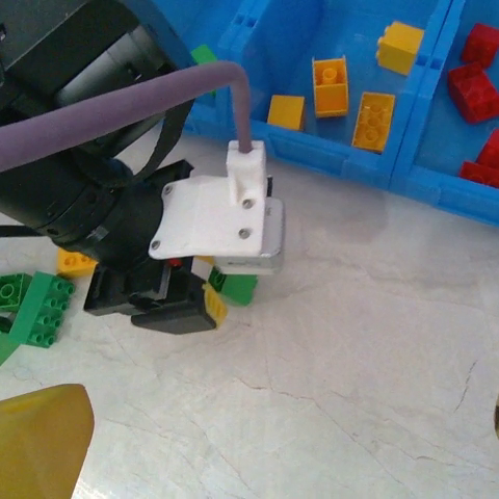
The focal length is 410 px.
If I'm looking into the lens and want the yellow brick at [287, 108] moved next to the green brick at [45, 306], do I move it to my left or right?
Right
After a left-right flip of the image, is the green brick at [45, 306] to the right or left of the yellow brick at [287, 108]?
Right
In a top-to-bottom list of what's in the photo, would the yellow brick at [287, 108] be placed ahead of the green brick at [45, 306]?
Yes
